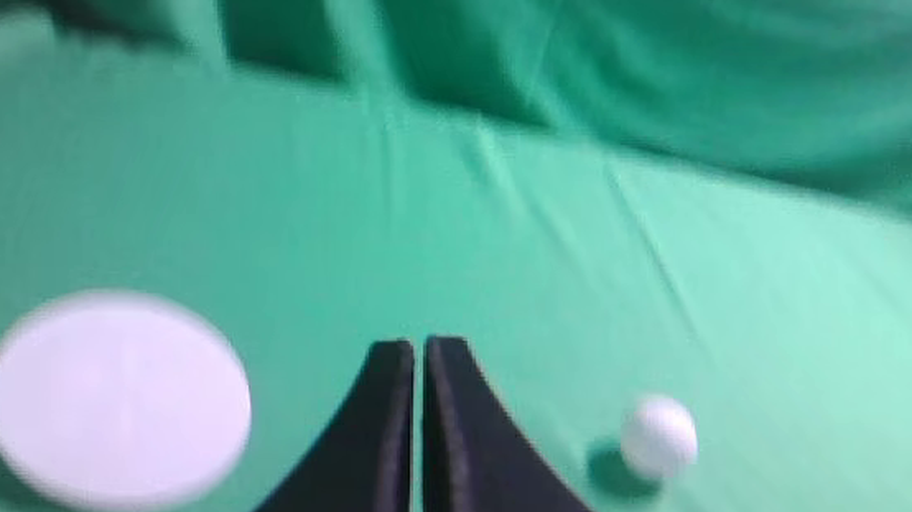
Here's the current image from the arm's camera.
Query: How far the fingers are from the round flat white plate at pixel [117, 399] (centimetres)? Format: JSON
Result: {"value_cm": 30.0}
